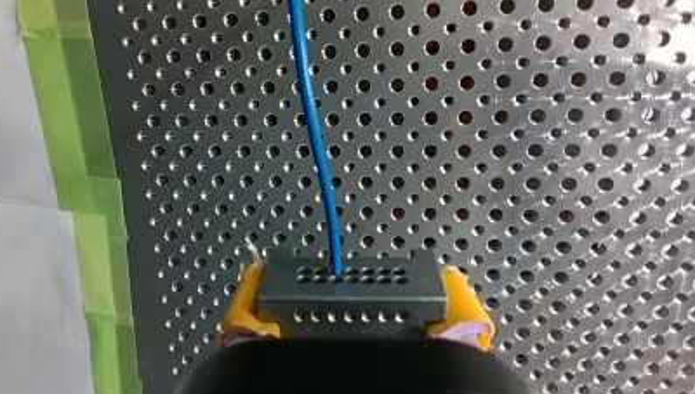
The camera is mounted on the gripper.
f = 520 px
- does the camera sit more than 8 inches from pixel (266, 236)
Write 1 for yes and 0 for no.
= 1
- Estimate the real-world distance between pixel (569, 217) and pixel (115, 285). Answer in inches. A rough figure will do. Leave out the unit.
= 13
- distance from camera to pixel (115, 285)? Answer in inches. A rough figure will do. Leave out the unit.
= 15
